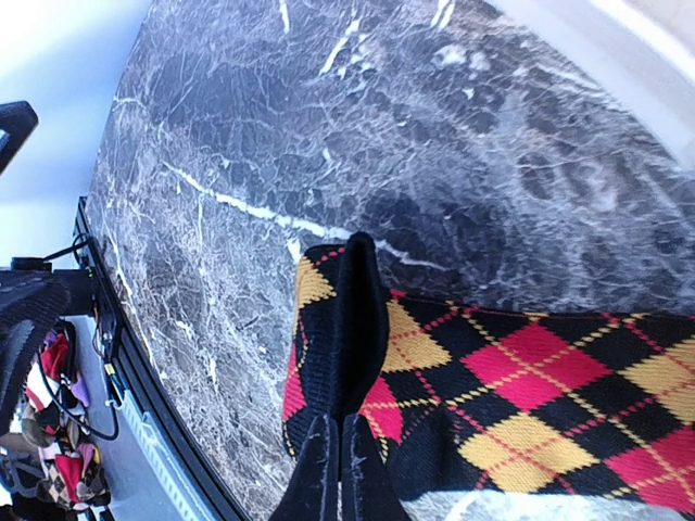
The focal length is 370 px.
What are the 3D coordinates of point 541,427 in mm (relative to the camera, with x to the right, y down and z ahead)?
(77, 63, 117)

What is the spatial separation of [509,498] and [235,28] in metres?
0.36

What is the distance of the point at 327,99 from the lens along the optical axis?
19.4 centimetres

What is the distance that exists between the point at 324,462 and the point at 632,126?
15.2 cm

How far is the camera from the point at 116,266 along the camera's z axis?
396mm

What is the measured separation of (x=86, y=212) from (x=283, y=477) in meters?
0.52

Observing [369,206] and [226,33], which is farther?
[226,33]

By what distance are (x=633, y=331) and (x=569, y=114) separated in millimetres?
85

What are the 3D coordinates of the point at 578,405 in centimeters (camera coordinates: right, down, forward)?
(8.8, 5.3, 11.0)

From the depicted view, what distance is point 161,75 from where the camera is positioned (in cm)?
34.1

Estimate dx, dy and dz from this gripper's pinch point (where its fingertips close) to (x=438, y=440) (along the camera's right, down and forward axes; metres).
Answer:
(0.042, 0.023, 0.045)

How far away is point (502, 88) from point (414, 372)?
0.411ft

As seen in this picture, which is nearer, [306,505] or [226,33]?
[306,505]

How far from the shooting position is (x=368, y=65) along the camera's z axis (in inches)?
6.99

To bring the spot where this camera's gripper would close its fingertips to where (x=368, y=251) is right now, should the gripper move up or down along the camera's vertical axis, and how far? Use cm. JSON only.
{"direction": "up", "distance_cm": 5.5}

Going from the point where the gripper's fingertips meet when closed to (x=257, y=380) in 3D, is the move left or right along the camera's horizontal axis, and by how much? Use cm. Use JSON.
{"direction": "left", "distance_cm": 5.1}

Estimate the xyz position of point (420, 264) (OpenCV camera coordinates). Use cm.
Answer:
(3.7, 0.2, 16.0)

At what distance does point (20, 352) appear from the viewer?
0.09 metres

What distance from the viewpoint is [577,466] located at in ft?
0.35

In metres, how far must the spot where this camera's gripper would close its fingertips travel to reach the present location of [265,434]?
0.15

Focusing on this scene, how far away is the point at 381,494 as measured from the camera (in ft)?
0.21

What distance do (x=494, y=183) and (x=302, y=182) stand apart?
0.11 m

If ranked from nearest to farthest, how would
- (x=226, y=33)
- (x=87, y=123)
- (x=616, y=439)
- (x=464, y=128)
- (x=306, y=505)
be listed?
(x=306, y=505) < (x=616, y=439) < (x=464, y=128) < (x=226, y=33) < (x=87, y=123)

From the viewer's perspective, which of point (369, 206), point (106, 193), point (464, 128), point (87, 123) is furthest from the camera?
point (87, 123)

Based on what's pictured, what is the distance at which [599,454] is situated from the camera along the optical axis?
0.10 metres

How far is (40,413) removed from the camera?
46.5 cm

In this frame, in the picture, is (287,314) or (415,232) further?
(287,314)
